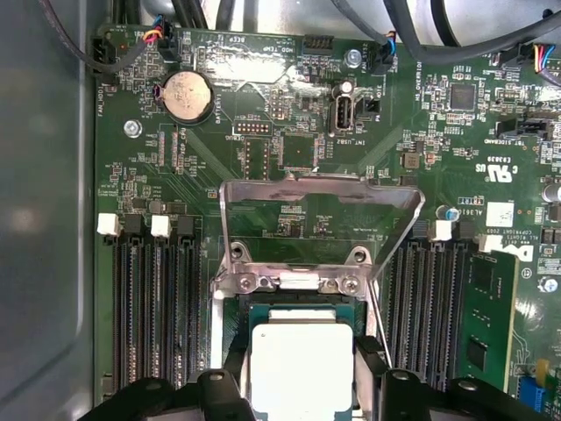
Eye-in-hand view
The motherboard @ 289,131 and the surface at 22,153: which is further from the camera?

Looks like the motherboard @ 289,131.

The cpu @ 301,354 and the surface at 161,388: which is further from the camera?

Looks like the cpu @ 301,354.

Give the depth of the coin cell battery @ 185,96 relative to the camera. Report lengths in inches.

Estimated at 6 inches.

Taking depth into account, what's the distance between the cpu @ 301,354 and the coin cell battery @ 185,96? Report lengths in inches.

5 inches

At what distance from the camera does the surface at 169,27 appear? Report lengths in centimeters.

The camera is 13 centimeters from the surface at 169,27.

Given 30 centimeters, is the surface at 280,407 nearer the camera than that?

yep

